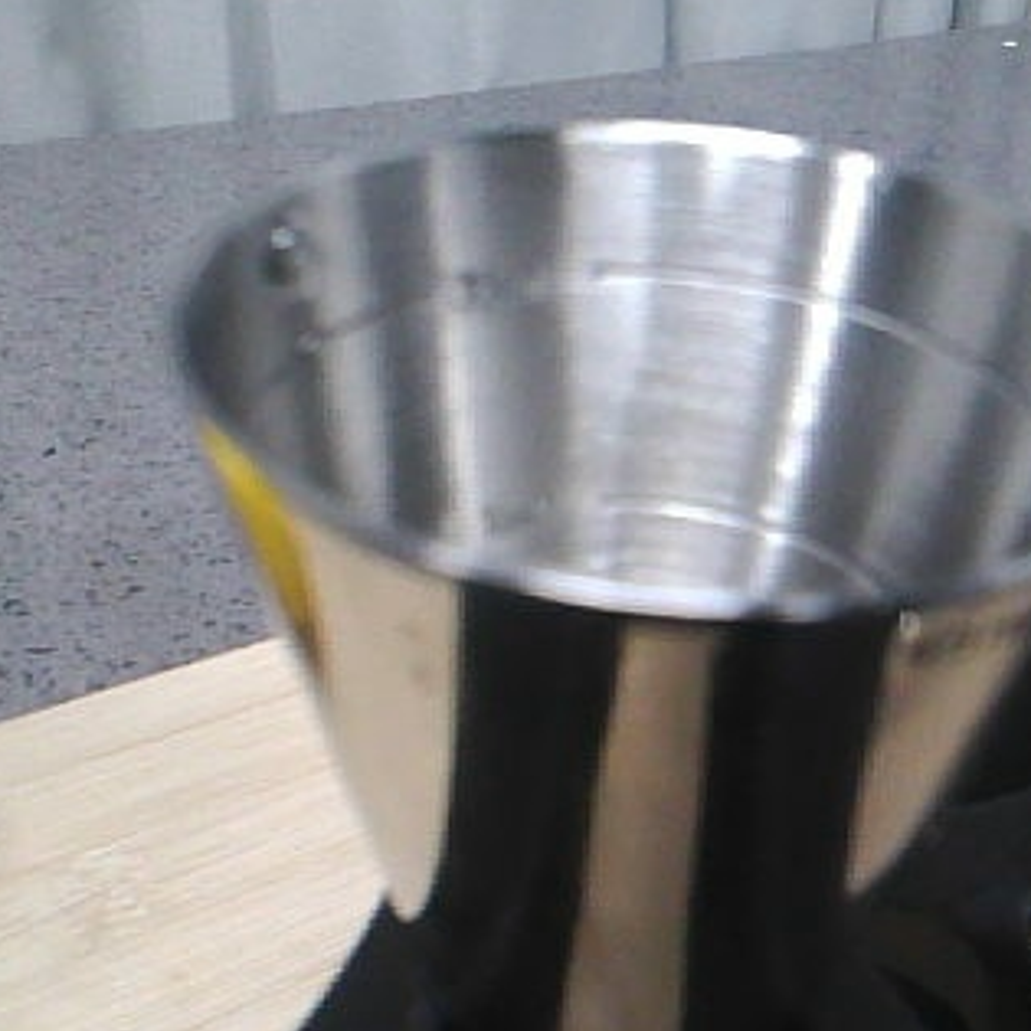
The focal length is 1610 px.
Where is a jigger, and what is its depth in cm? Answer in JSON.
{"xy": [669, 463], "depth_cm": 10.1}
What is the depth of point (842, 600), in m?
0.058
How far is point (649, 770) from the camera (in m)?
0.064
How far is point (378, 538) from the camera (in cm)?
6.1
